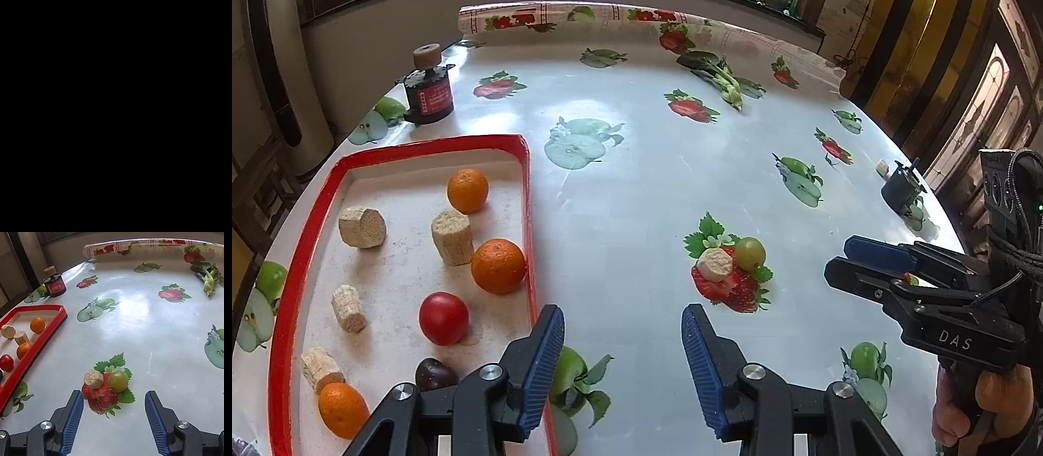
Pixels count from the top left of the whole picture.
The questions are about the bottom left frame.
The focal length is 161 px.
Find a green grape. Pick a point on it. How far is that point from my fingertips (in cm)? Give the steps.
Where the fingertips would meet: pixel (114, 397), depth ≈ 12.9 cm
Green grape: pixel (118, 381), depth ≈ 19.1 cm
Ahead = object depth - fingertip depth = 19.1 - 12.9 = 6.2 cm
Right of the fingertips ≈ 0.5 cm
Down from the fingertips ≈ -0.2 cm
Straight-line distance = sqrt(ahead^2 + right^2 + down^2) = sqrt(6.2^2 + 0.5^2 + (-0.2)^2) = 6.2 cm
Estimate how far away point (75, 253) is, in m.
1.566
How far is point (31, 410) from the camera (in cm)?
20.8
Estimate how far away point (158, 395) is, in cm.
18.9
